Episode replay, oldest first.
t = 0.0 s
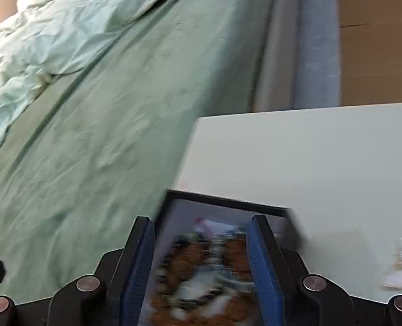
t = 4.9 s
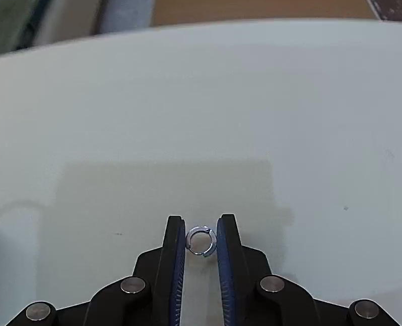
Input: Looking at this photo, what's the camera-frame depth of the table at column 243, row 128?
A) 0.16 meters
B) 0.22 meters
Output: A
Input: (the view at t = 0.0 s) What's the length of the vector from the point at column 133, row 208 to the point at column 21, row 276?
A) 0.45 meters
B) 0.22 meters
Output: B
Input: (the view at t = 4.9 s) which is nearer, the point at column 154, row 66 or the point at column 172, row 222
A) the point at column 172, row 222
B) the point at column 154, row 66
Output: A
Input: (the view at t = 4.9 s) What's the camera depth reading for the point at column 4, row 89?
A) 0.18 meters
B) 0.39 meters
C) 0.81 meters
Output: A
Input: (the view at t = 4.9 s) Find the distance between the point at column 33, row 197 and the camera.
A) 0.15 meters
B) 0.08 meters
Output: A
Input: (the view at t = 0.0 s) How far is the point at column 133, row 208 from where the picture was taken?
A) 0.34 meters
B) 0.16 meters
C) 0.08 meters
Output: A
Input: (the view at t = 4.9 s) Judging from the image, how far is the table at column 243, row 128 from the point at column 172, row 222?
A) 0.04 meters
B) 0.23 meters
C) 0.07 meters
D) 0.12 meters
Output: C
